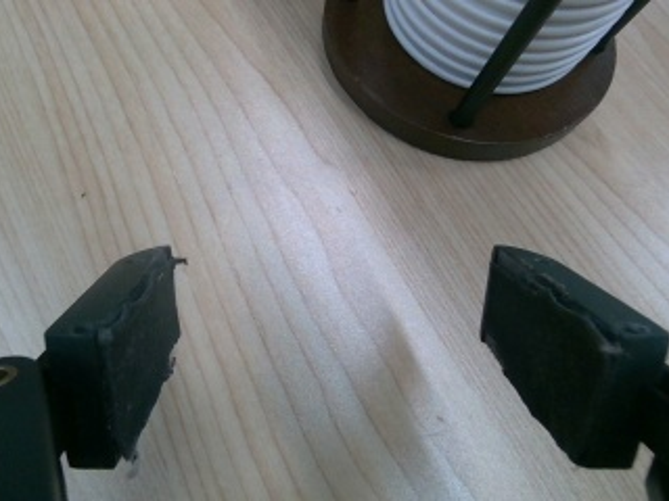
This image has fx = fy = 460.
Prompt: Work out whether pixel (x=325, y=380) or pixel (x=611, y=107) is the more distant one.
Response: Pixel (x=611, y=107).

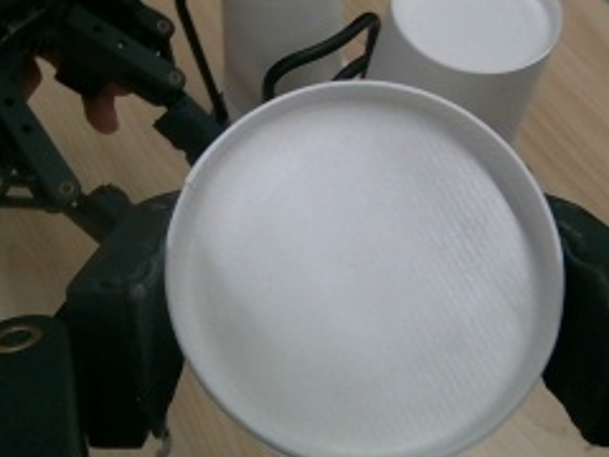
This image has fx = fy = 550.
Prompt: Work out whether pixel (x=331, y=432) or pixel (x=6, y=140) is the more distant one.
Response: Pixel (x=6, y=140).

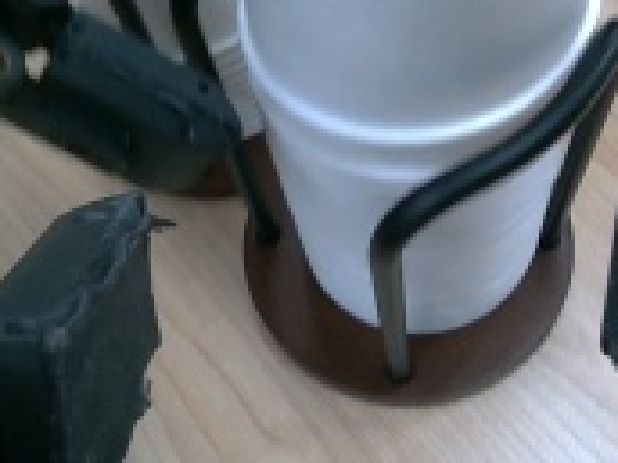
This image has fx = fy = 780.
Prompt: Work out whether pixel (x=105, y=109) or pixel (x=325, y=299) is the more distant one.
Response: Pixel (x=325, y=299).

